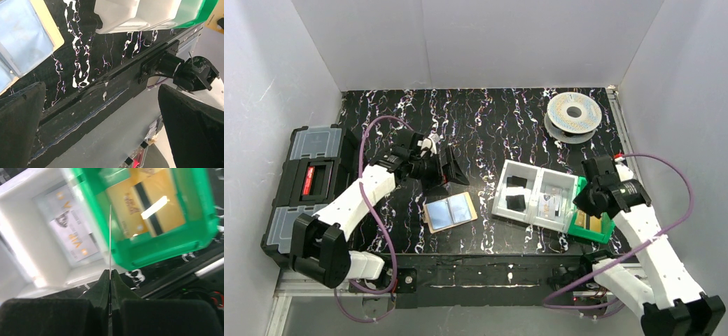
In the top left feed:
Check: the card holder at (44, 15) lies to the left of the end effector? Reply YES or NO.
YES
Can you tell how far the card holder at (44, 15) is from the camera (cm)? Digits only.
24.1
